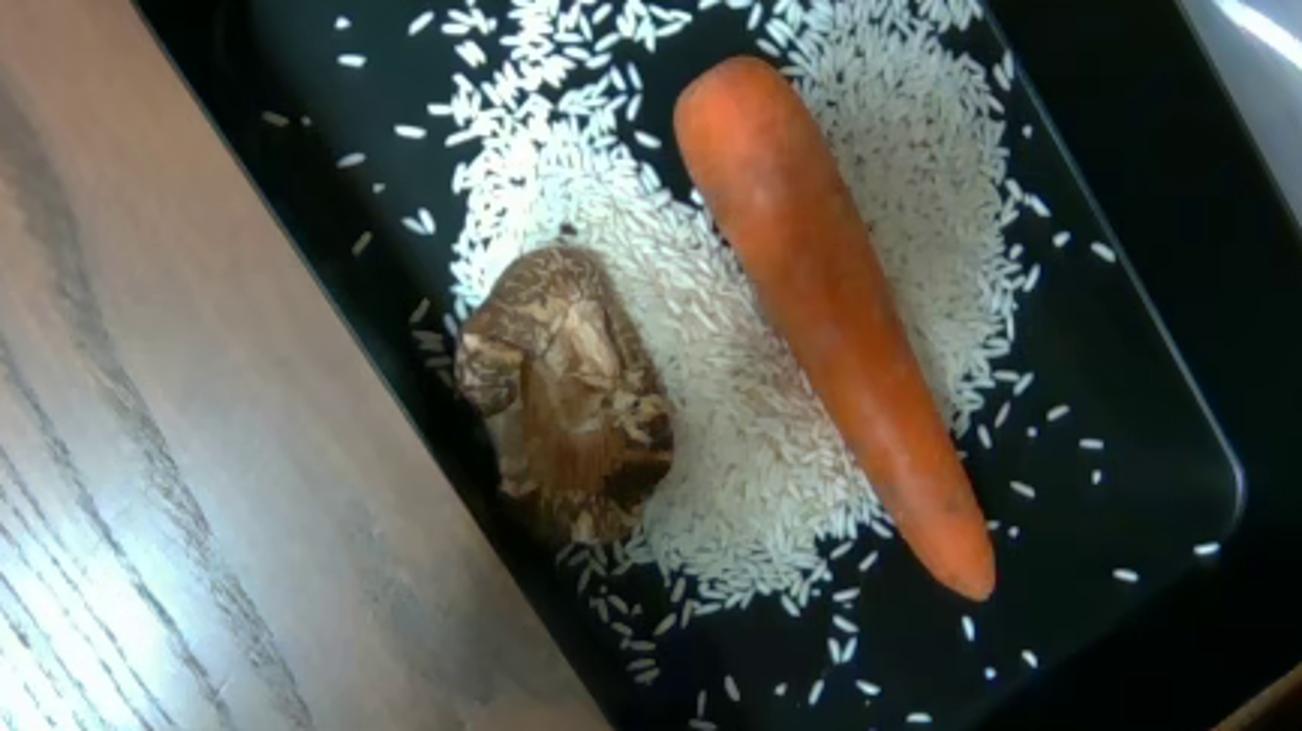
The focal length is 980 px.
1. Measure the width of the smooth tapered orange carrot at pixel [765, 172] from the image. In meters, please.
About 0.023 meters.
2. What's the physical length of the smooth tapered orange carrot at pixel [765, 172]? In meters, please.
About 0.137 meters.
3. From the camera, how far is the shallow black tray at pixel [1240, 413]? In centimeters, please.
About 25.0 centimeters.
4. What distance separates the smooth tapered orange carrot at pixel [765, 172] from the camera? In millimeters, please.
About 210 millimeters.
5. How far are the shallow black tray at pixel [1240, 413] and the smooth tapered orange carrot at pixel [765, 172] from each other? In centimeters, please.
About 14.6 centimeters.
